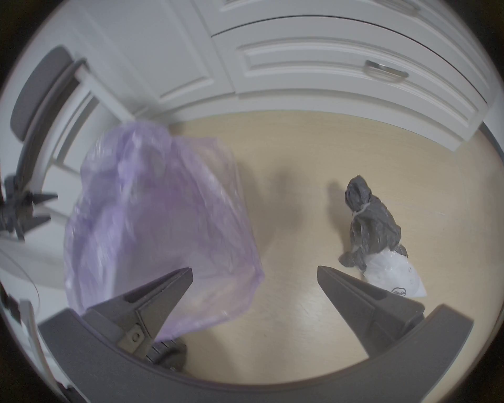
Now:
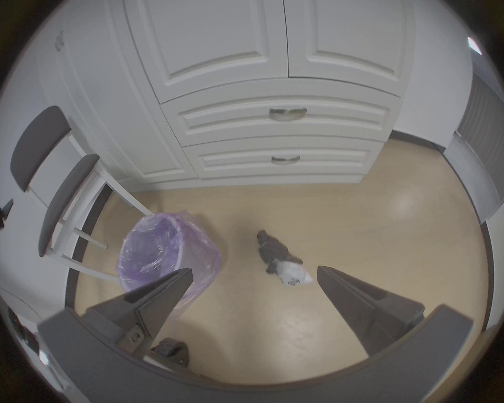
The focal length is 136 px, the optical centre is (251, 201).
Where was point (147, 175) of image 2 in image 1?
[163, 98]
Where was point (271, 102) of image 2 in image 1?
out of view
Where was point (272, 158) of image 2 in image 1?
[366, 63]
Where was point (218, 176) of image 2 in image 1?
[266, 88]
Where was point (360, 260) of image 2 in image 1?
[453, 263]
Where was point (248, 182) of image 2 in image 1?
[314, 106]
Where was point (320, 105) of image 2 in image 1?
out of view
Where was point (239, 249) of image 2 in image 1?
[295, 209]
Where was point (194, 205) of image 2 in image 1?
[224, 135]
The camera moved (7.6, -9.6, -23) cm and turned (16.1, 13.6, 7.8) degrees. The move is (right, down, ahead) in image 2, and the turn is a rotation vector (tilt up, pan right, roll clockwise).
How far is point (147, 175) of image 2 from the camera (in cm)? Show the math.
Same point in image 1: (163, 98)
Lens distortion: too large to triangulate
Depth ≈ 62.3 cm
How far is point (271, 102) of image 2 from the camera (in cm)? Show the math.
Same point in image 1: out of view, so can't triangulate
Depth ≈ 33.4 cm
